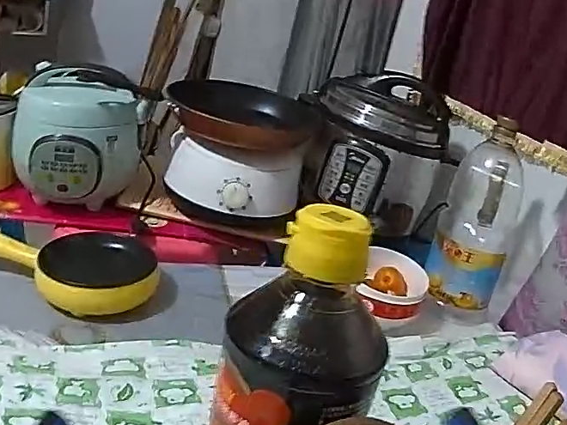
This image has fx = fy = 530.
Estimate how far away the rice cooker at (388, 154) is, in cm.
89.9
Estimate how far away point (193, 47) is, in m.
2.097
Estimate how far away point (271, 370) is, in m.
0.209
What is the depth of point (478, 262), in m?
0.674
